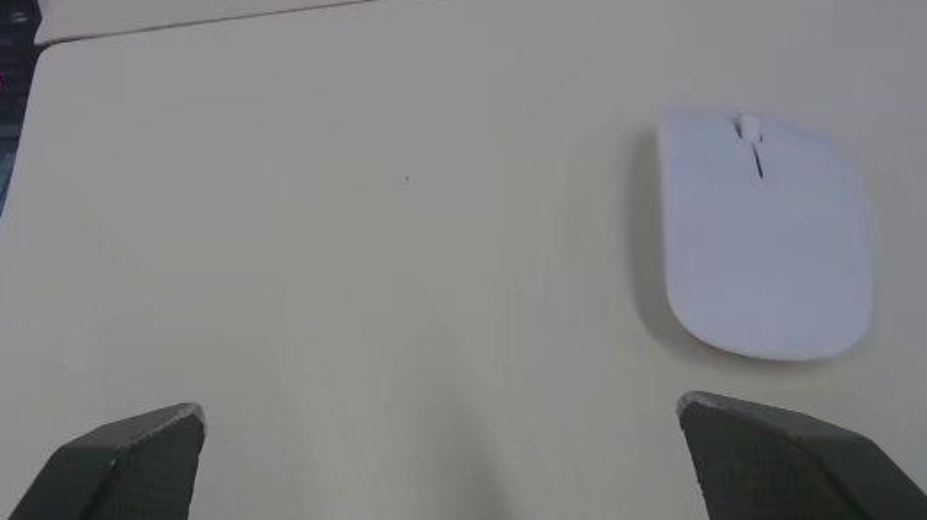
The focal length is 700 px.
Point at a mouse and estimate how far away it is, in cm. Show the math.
Location: (766, 244)
Opposite edges: (664, 239), (869, 228)
Apparent span = √((869 - 664)² + (239 - 228)²) = 205 px
Actual span ≈ 5.8 cm
Depth = focal length × actual span / apparent span = 700 × 5.8 / 205 = 19.8 cm
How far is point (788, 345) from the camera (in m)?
0.177
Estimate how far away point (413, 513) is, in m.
0.157
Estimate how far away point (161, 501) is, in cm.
8.3
